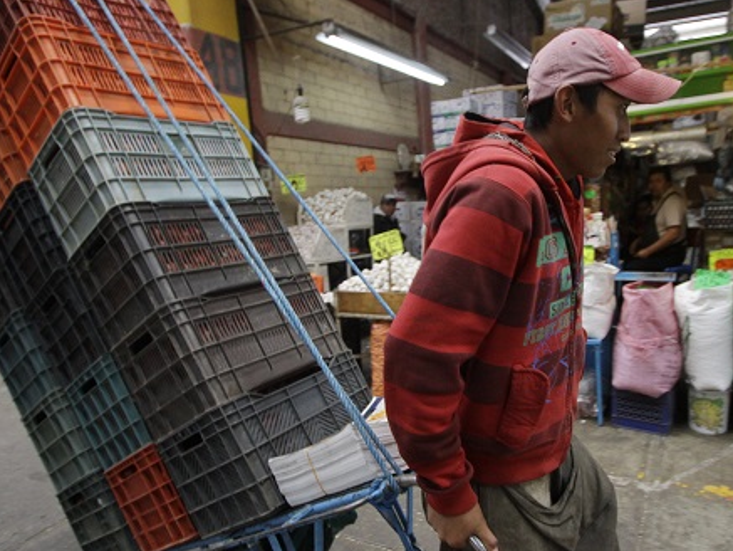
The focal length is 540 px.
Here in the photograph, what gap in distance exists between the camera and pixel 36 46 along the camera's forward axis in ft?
6.17

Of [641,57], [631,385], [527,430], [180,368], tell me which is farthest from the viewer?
[641,57]

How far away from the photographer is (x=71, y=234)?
194 cm

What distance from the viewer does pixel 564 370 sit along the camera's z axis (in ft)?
4.36

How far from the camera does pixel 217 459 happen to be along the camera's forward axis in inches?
68.1

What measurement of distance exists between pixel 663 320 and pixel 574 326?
2691 millimetres

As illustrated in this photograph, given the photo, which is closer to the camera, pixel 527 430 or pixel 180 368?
pixel 527 430

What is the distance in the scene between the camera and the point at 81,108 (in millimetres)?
1844

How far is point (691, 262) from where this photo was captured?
6192mm

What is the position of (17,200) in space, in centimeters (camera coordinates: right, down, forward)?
(-122, -26, 204)

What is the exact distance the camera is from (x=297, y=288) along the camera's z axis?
2213 mm

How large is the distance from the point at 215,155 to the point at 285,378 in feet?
3.05

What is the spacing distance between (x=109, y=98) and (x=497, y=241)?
160 centimetres

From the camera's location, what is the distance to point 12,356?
222 cm

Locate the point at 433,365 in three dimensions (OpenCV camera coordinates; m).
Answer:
(0.13, 0.17, 1.04)

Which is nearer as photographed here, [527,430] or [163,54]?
[527,430]

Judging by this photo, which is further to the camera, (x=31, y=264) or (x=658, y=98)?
(x=31, y=264)

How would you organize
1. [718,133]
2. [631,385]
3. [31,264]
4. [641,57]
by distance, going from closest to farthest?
[31,264]
[631,385]
[641,57]
[718,133]

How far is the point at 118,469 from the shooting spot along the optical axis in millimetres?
1957

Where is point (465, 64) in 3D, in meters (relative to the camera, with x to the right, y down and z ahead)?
(2.59, -5.42, 13.79)

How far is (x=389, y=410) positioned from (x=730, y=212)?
5.03 m

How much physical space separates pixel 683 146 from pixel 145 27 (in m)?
7.58

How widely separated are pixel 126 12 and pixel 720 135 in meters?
8.00
